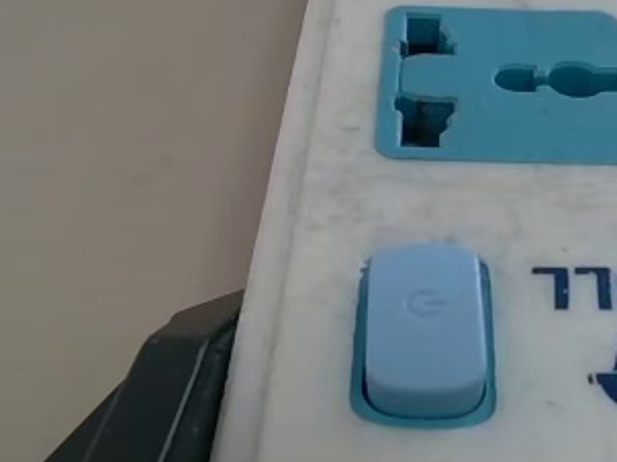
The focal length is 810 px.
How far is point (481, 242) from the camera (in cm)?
8.4
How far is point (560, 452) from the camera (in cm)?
6.7
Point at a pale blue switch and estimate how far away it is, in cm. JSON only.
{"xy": [428, 368], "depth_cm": 7.0}
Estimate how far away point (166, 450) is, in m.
0.065
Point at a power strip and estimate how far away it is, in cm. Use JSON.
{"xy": [532, 420], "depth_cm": 6.9}
